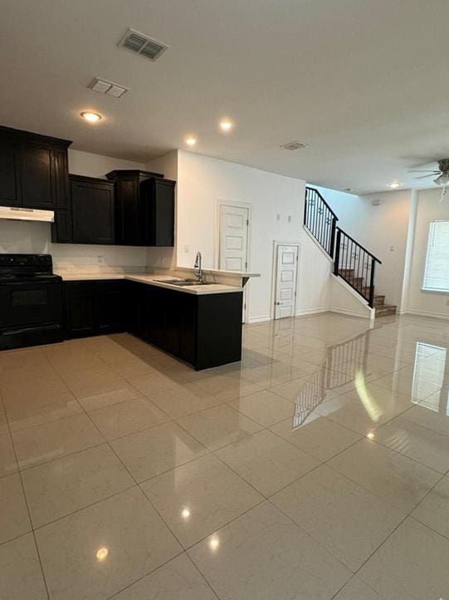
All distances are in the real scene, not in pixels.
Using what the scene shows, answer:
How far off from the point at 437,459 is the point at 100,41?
13.1 feet

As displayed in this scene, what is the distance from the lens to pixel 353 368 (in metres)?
3.98

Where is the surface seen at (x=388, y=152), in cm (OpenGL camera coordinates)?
(257, 230, -493)

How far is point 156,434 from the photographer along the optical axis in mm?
2433

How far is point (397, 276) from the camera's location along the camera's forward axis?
25.9 feet

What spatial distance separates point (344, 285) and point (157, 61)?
630cm

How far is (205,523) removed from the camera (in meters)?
1.66

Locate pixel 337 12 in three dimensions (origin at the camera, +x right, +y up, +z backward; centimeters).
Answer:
(76, 193, -211)

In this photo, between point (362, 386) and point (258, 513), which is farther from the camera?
point (362, 386)

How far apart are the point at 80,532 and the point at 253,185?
19.0 ft

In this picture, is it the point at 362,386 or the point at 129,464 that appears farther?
the point at 362,386

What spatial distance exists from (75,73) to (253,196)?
12.4 feet

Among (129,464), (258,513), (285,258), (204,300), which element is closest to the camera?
(258,513)

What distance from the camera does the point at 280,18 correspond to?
217 centimetres

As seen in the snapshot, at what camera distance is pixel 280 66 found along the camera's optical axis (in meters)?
2.72

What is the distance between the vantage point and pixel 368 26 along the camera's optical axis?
2.22m

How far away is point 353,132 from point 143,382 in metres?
4.07

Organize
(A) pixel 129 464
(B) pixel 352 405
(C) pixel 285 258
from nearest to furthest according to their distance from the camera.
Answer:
(A) pixel 129 464 → (B) pixel 352 405 → (C) pixel 285 258

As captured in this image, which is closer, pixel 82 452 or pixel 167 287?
pixel 82 452

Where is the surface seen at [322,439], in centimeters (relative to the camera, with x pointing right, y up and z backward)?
(75, -106, -243)

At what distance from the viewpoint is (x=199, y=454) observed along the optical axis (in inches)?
86.5

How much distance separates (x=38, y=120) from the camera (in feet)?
13.2

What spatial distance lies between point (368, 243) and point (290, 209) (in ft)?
9.66
